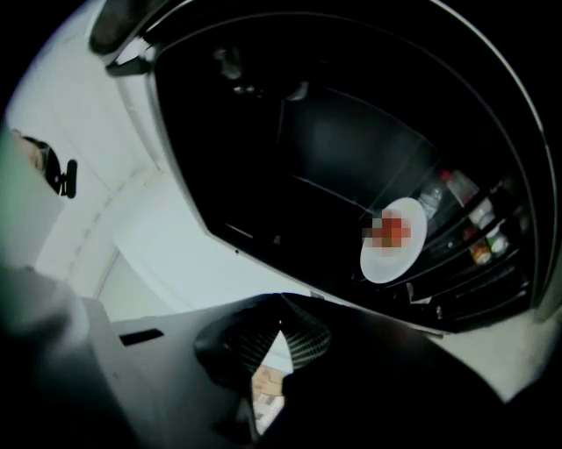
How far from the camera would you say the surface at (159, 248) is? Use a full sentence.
The z-distance from the camera to the surface at (159, 248) is 75.7 cm.

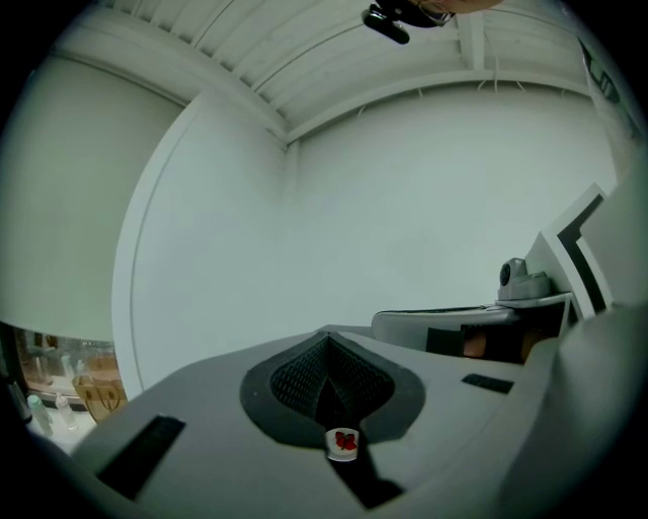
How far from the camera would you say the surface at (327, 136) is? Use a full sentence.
The z-distance from the camera to the surface at (327, 136) is 122.3 cm.

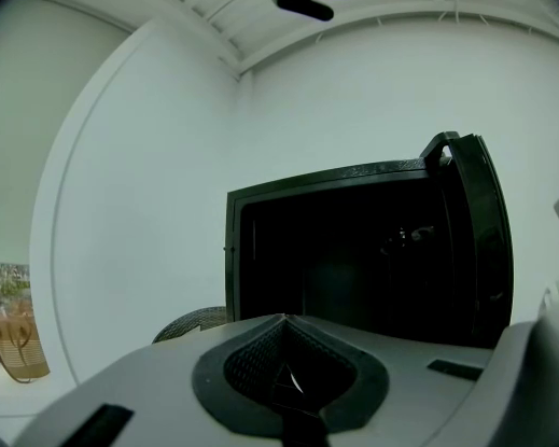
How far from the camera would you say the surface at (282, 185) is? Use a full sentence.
The z-distance from the camera to the surface at (282, 185) is 26.1 cm.

